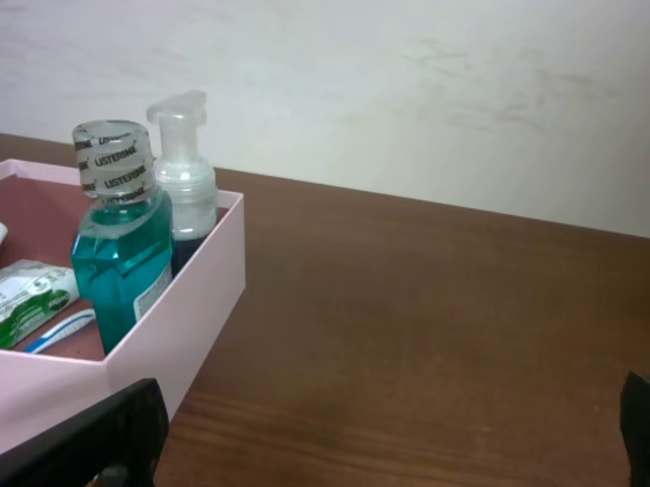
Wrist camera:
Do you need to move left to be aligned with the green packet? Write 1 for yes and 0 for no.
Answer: 1
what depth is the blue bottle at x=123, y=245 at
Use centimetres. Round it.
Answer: ~21 centimetres
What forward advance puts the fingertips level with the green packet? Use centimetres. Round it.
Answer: ~19 centimetres
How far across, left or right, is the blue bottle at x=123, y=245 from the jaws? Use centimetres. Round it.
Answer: 12 centimetres left
